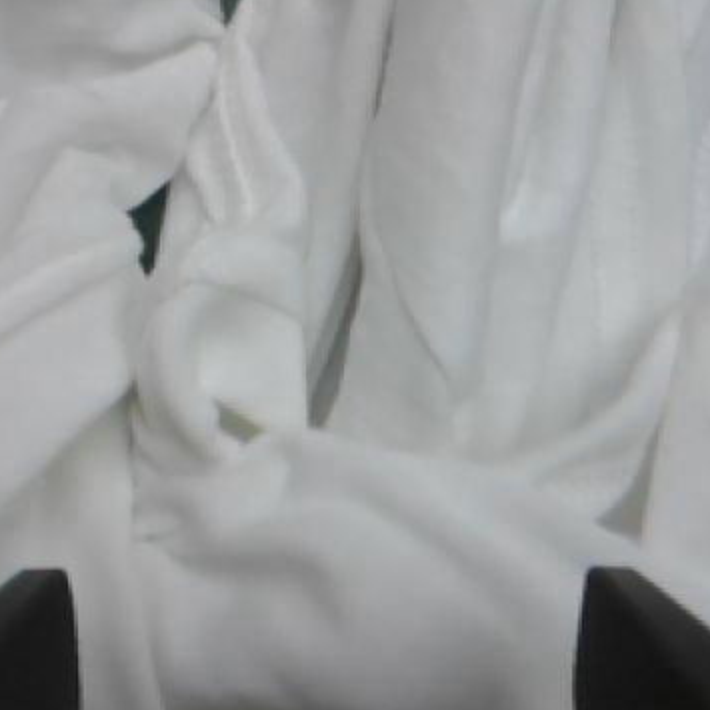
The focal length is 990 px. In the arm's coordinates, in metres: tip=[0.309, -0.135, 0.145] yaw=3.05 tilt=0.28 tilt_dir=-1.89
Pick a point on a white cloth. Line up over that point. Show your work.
White cloth: pixel (447, 353)
Going straight down, the gripper lands at: (329, 594)
Offset right in the image ≈ 0.021 m
Offset up in the image ≈ 0.031 m
Image right, in the arm's axes = (cos(yaw), sin(yaw)) = (cos(3.05), sin(3.05)) = (-0.996, 0.091)
Image up, in the arm's axes = (-sin(yaw), cos(yaw)) = (-0.091, -0.996)
Move = offset right × image right + offset up × image up = 0.021 × (-0.996, 0.091) + 0.031 × (-0.091, -0.996) = (-0.024, -0.029) m
Target = tip + move = (0.309, -0.135) + (-0.024, -0.029) = (0.285, -0.164) m
Distance to move = √((-0.024)² + (-0.029)²) = 0.038 m
Lined up before the move (within 0.02 m)? 0.038 ≥ 0.02, so no
